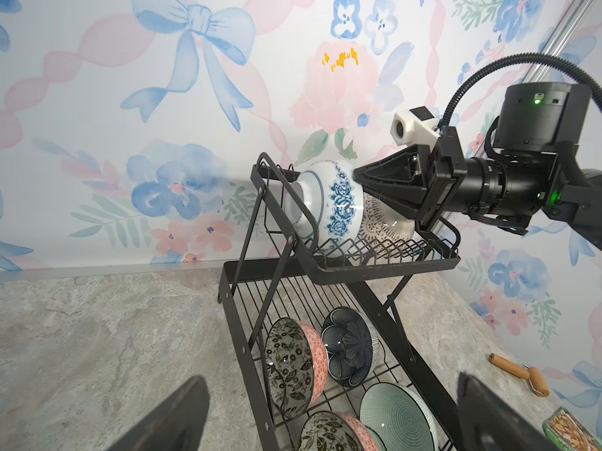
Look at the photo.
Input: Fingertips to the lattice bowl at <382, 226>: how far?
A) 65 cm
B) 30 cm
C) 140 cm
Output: B
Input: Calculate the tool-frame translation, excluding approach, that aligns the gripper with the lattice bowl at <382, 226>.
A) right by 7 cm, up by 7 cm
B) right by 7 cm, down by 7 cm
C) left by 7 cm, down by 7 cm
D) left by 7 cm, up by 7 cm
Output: B
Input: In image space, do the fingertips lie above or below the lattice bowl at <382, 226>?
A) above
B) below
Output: B
